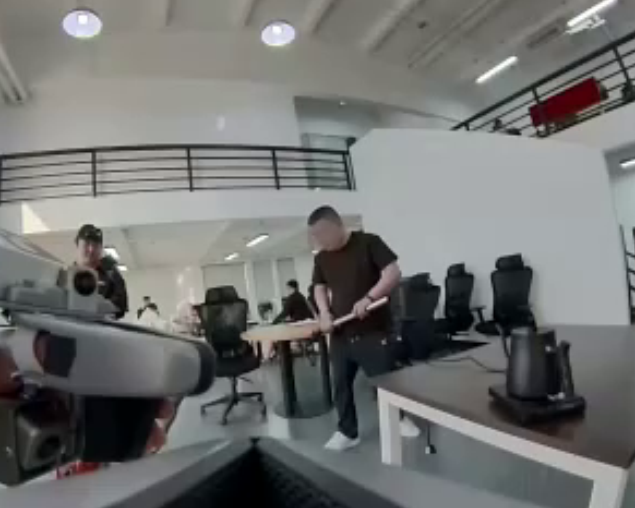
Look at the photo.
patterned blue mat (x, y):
Not visible.
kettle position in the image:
(537, 367)
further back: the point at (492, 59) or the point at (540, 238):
The point at (492, 59).
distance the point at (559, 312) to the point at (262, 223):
4.02 m.
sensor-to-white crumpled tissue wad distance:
No white crumpled tissue wad in view.
